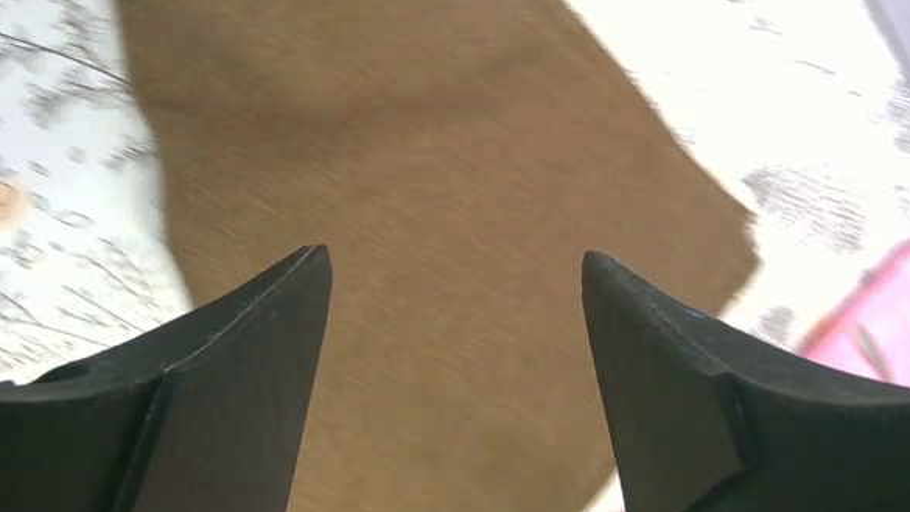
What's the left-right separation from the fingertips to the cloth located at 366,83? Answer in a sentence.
I'd say 39 mm left.
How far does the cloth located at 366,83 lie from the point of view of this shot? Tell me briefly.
About 261 mm from the camera.
